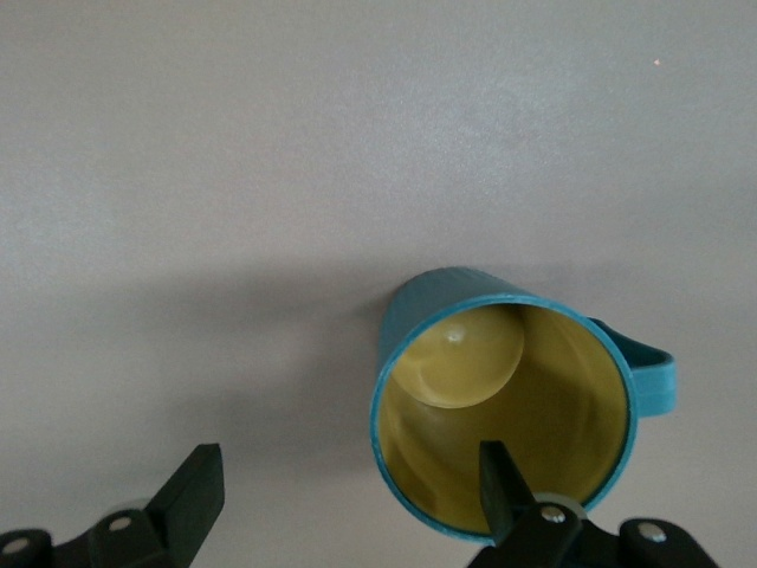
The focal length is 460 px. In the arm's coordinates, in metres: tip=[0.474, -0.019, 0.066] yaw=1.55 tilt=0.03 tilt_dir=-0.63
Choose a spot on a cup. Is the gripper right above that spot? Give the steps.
Cup: pixel (509, 404)
Going straight down, the gripper lands at: (361, 383)
Gap right in the image ≈ 0.071 m
Gap up in the image ≈ -0.004 m
Image right, in the arm's axes = (cos(yaw), sin(yaw)) = (cos(1.55), sin(1.55)) = (0.021, 1.000)
Image up, in the arm's axes = (-sin(yaw), cos(yaw)) = (-1.000, 0.021)
Move = gap right × image right + gap up × image up = 0.071 × (0.021, 1.000) + (-0.004) × (-1.000, 0.021) = (0.005, 0.071) m
New position = tip + move = (0.474, -0.019) + (0.005, 0.071) = (0.479, 0.052) m
Distance to move = √(0.005² + 0.071²) = 0.071 m
Lined up (within 0.02 m)? 0.071 ≥ 0.02, so no
